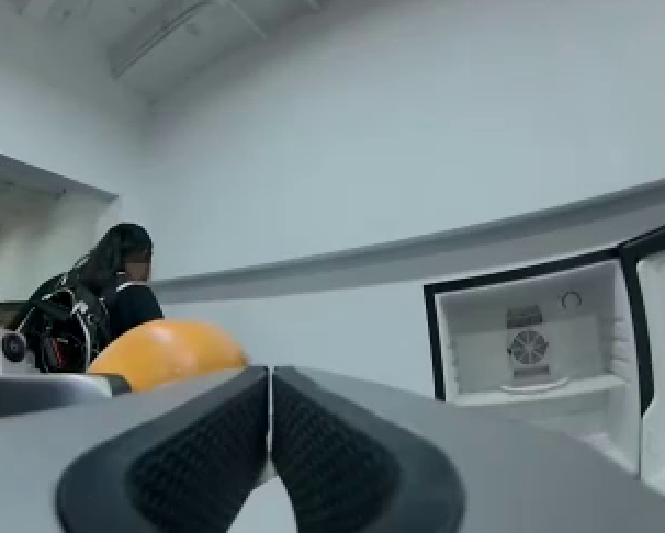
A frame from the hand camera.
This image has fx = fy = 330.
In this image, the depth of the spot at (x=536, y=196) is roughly 120 centimeters.
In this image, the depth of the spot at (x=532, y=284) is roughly 68 centimeters.
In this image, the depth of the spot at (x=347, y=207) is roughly 154 centimeters.
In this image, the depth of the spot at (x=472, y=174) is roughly 132 centimeters.
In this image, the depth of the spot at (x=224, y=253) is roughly 184 centimeters.
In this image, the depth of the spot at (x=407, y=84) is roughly 147 centimeters.
